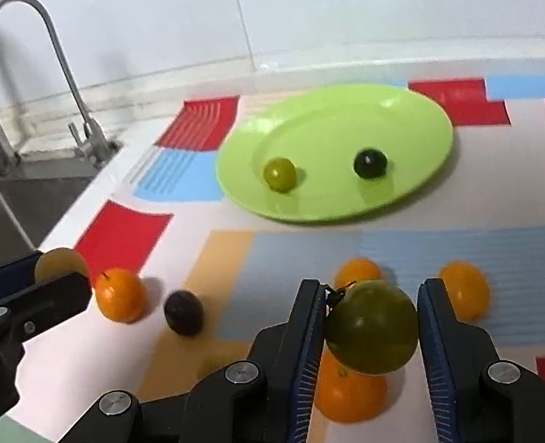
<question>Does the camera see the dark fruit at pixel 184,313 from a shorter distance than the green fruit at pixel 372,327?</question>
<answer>no</answer>
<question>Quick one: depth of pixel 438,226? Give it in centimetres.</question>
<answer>29.2 cm</answer>
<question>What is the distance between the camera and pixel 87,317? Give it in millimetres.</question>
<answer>318 mm</answer>
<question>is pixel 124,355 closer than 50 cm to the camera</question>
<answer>yes</answer>
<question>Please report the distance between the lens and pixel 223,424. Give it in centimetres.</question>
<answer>6.9 cm</answer>
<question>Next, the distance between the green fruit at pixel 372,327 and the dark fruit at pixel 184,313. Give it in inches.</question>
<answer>7.3 in</answer>
